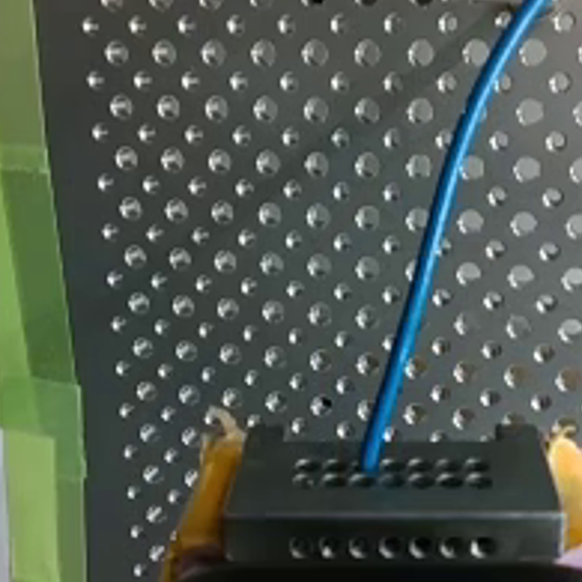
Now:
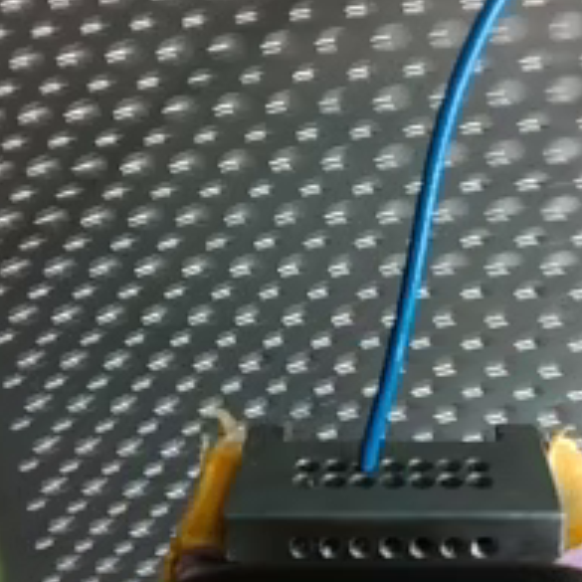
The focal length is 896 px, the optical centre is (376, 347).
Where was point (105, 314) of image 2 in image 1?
[220, 352]
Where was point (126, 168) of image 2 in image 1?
[255, 213]
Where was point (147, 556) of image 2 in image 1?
out of view
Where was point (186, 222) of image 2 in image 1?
[309, 267]
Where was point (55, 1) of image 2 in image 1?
[200, 50]
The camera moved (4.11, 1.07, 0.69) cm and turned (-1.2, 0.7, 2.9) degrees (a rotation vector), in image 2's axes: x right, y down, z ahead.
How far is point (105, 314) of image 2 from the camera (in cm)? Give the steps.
Same point in image 1: (220, 352)
Lens distortion: small
With the camera's turn undone = (220, 352) rotated by (1.2, -0.7, -2.9) degrees = (209, 341)
Disparity in x = 209 - 105 = 104 px
Pixels from centre = 209 - 376 = -167 px
Depth = (focal length * move right - pixels from centre * move ahead) / disparity = (896 * 4.11 - (-167) * 0.69) / 104 = (3682.56 - (-115.23)) / 104 = 3797.79 / 104 = 36.5 cm
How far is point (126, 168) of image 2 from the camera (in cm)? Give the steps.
Same point in image 1: (255, 213)
Lens distortion: small
With the camera's turn undone = (255, 213) rotated by (1.2, -0.7, -2.9) degrees = (236, 200)
Disparity in x = 236 - 126 = 110 px
Pixels from centre = 236 - 376 = -140 px
Depth = (focal length * move right - pixels from centre * move ahead) / disparity = (896 * 4.11 - (-140) * 0.69) / 110 = (3682.56 - (-96.6)) / 110 = 3779.16 / 110 = 34.4 cm
